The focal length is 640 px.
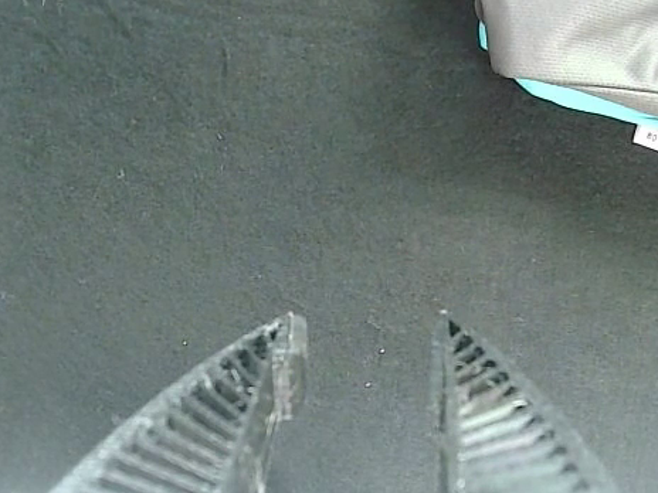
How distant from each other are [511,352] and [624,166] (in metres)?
0.091

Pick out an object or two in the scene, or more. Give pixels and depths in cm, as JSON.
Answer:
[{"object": "grey shirt", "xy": [641, 3], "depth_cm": 20.2}]

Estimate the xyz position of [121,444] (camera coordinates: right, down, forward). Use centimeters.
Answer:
(-3.0, 2.9, 9.4)

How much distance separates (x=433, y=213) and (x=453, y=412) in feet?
0.569

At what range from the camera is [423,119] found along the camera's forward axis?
267 millimetres

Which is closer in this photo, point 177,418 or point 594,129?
point 177,418

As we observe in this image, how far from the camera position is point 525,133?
0.269 meters

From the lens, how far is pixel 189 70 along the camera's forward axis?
262 millimetres

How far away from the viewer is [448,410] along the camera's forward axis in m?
0.102

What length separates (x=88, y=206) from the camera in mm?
262

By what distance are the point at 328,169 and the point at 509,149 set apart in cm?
7.6

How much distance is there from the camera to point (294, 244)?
266 millimetres

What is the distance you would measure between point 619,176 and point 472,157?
6.2 cm

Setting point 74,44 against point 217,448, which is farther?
point 74,44

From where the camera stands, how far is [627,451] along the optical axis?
0.902ft

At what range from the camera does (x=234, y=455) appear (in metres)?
0.095

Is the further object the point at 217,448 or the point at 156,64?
the point at 156,64

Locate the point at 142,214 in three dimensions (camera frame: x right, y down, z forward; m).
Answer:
(-0.076, -0.013, 0.263)
